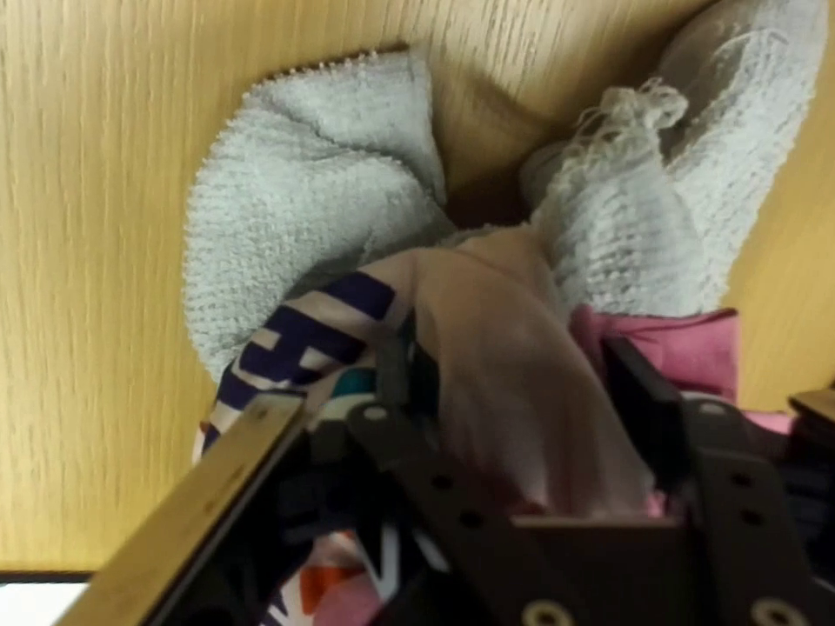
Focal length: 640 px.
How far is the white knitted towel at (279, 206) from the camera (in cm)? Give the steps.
Real size ≈ 8.9 cm
Edge pixels: (184, 267), (431, 110)
Size in pixels = √((431 − 184)² + (267 − 110)²) = 293 px
Distance from the camera = focal length × real size / size in pixels = 640 × 8.9 / 293 = 19.4 cm
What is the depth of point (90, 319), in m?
0.212
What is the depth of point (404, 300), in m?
0.168
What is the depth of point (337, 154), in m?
0.187
